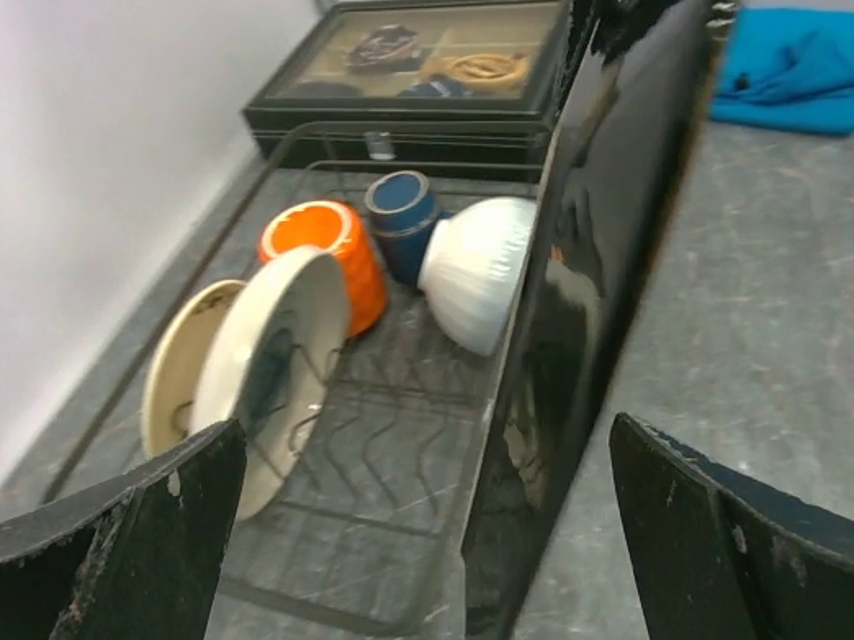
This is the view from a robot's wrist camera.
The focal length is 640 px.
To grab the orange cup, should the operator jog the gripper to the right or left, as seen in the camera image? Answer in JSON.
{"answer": "left"}

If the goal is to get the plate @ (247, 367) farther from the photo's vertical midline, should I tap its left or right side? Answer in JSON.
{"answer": "right"}

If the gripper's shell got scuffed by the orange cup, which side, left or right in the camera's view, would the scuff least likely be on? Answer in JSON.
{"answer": "right"}

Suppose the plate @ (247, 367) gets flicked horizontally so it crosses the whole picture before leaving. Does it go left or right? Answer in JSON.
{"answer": "right"}

